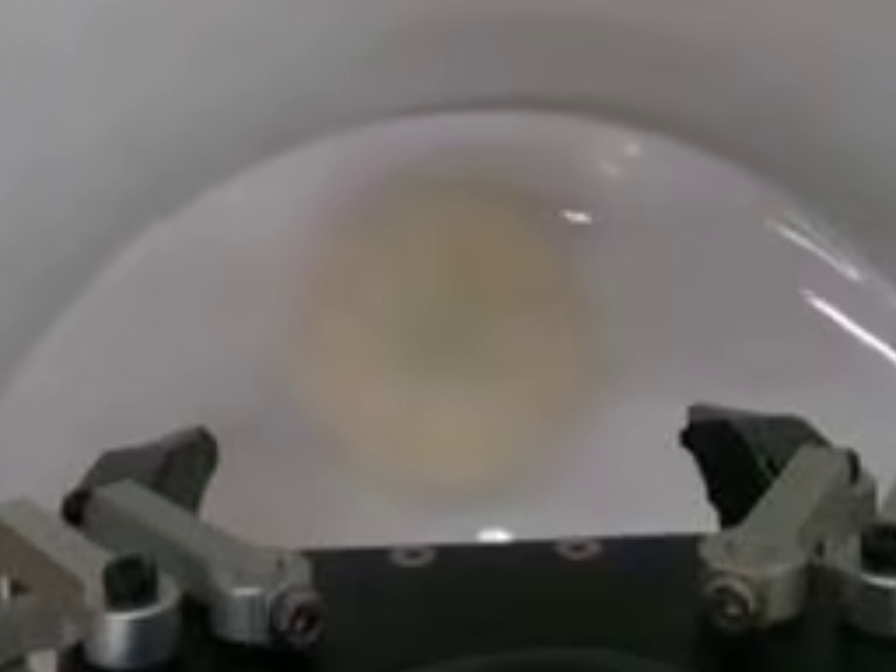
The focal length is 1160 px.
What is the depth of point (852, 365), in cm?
34.6
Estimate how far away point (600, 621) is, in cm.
14.7
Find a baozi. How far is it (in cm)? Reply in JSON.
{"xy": [449, 327], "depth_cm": 33.0}
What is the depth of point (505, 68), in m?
0.341
